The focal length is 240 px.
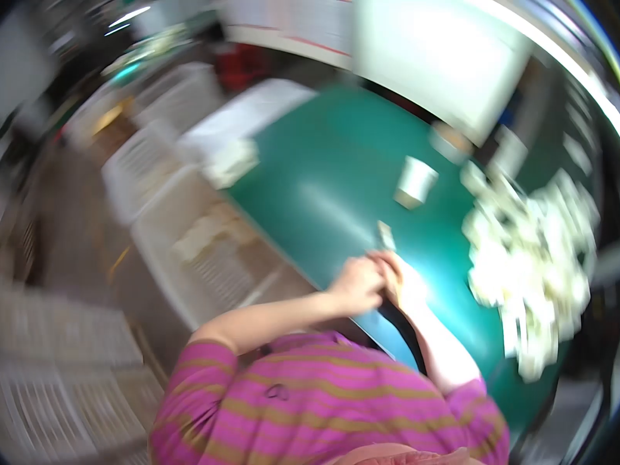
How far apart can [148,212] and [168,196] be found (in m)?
0.097

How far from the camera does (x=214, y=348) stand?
11.33 inches

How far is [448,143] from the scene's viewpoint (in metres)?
0.548

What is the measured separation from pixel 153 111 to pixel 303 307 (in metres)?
1.529

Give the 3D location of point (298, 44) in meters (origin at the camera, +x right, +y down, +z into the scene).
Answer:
(-0.028, -0.722, 0.702)

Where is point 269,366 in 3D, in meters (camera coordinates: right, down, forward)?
(-0.048, 0.168, 0.261)

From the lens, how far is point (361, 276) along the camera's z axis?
0.415 m

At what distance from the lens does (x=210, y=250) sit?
0.898 meters

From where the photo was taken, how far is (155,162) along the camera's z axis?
100.3cm

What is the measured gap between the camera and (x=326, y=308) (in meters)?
0.373

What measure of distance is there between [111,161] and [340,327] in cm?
122.7

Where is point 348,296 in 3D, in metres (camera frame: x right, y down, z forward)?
(0.067, 0.108, 0.395)

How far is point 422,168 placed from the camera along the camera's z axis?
47.8 centimetres

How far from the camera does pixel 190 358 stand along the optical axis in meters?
0.260

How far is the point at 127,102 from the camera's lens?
100.8cm
